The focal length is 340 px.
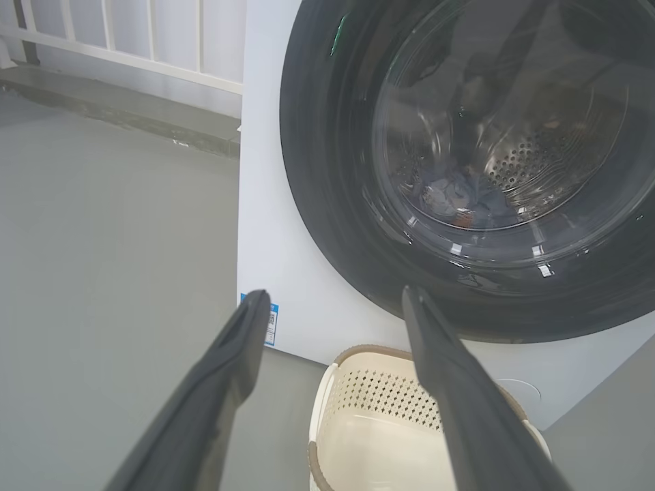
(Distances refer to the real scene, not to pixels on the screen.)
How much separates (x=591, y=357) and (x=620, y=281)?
0.183 m

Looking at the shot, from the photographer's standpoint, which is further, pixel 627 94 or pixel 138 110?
pixel 138 110

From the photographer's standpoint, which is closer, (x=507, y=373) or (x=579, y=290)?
(x=579, y=290)

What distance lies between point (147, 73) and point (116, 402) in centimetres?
108.8

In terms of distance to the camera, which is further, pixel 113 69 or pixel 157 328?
pixel 113 69

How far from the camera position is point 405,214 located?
0.413m

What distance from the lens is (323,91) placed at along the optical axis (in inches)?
12.65

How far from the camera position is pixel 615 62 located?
0.904 feet

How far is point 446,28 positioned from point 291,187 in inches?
8.69

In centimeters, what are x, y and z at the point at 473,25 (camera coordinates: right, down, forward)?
(13.7, -20.8, 30.0)

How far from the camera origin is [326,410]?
44.4 cm

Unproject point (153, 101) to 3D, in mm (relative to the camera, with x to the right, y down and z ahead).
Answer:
(-606, -501, 1177)

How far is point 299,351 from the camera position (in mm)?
587

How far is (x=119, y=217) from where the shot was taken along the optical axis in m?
0.846

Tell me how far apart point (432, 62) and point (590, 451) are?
681 millimetres

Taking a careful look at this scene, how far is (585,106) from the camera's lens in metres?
0.313

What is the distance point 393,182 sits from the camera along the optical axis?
403mm

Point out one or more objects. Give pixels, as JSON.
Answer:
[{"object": "clothes", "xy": [455, 198]}]
